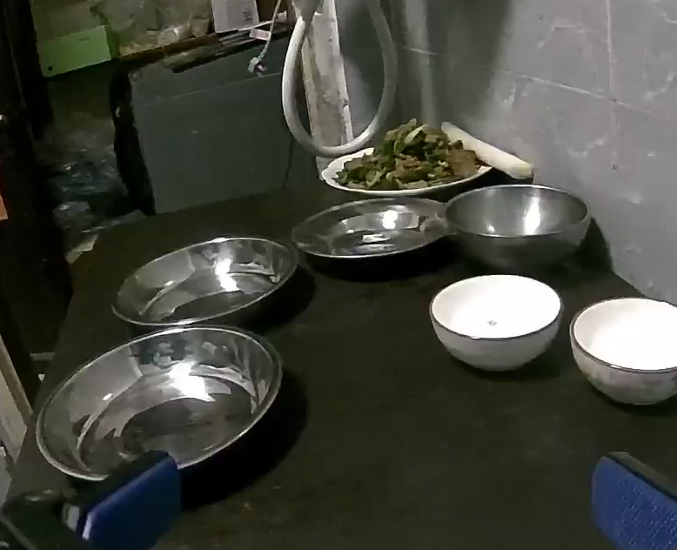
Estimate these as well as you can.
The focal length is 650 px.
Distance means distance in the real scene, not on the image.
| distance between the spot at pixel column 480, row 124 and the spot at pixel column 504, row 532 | 566mm |
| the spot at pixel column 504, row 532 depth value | 287mm |
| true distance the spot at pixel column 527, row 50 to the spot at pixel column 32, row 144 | 1606mm |
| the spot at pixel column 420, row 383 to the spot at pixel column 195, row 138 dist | 1105mm |
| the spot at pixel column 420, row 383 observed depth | 414mm |
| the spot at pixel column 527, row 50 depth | 588mm |
